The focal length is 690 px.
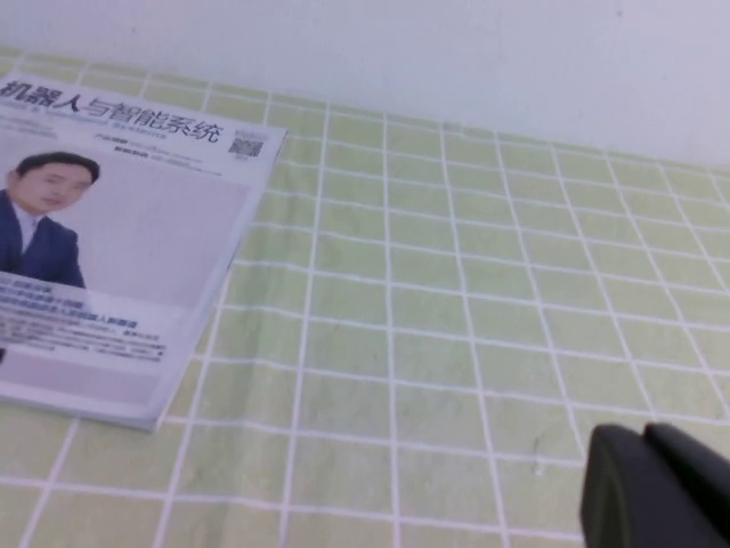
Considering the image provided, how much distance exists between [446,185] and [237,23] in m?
0.210

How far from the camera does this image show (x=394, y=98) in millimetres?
588

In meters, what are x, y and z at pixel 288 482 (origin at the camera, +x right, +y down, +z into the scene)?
(-0.033, 0.085, 0.305)

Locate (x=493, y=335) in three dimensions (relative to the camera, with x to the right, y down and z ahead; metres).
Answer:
(0.076, 0.027, 0.405)

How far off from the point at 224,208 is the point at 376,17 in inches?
8.34

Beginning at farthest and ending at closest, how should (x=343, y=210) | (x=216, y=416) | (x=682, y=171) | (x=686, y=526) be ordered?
(x=682, y=171) > (x=343, y=210) > (x=216, y=416) > (x=686, y=526)

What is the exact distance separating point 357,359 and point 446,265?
0.363ft

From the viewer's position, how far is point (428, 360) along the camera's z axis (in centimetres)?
37.9

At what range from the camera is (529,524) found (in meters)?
0.313

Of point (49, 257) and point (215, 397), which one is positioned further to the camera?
point (49, 257)

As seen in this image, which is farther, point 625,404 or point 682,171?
point 682,171

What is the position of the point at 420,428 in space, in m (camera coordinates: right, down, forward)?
(0.028, 0.069, 0.342)

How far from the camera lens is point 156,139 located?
0.493m

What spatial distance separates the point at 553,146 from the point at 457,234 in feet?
0.598

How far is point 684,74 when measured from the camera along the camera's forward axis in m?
0.572

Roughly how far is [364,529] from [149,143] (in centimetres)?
31.8

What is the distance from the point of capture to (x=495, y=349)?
395 millimetres

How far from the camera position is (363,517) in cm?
29.9

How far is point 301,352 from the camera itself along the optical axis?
1.198 feet

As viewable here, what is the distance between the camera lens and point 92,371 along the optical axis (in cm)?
32.9

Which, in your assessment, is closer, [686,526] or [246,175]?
[686,526]

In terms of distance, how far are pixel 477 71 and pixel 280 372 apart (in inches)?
13.41

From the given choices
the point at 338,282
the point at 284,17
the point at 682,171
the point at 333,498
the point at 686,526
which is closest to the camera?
the point at 686,526
